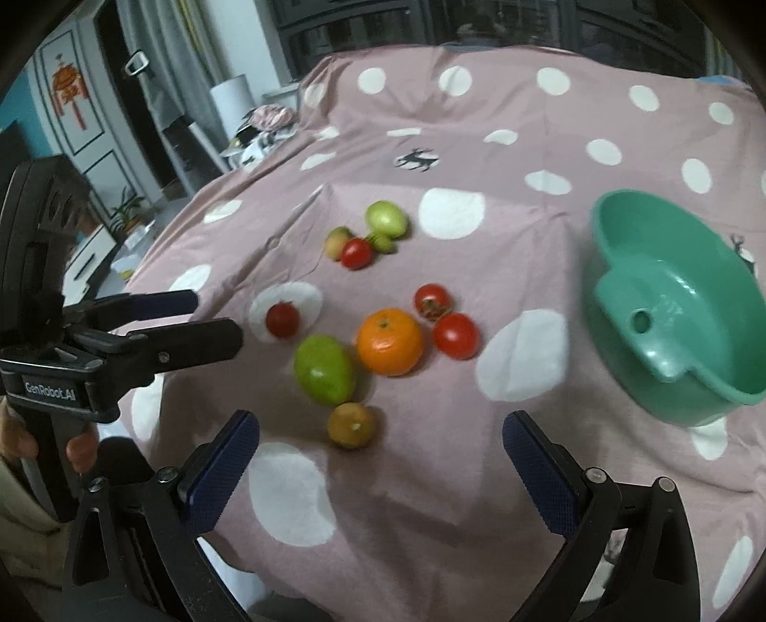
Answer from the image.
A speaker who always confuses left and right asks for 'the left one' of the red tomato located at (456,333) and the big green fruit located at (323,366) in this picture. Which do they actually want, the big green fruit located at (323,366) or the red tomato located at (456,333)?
the red tomato

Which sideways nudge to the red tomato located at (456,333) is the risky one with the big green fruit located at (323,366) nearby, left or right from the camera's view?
left

